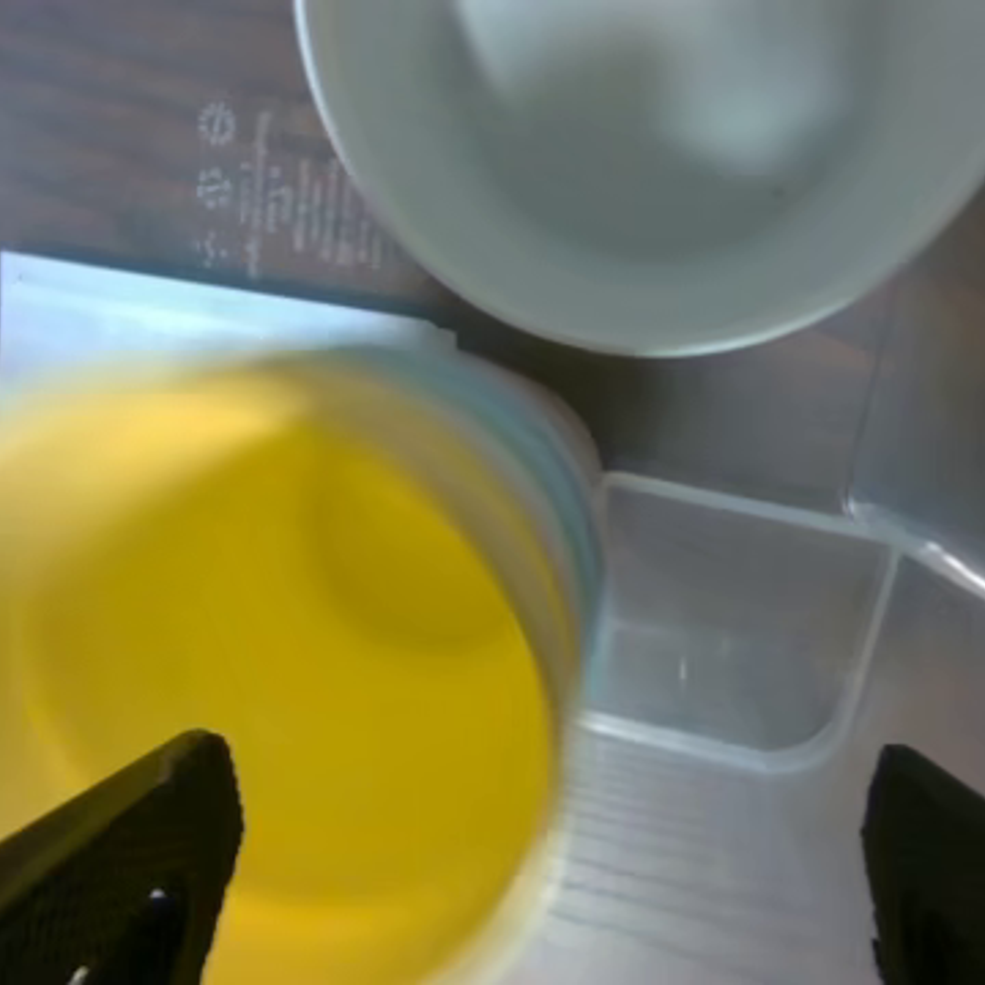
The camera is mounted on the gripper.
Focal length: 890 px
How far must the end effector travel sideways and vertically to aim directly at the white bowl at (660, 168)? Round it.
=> The end effector points straight at the white bowl after shifting 3 centimetres right and 5 centimetres up.
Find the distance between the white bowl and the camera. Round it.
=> The depth of the white bowl is 19 centimetres.
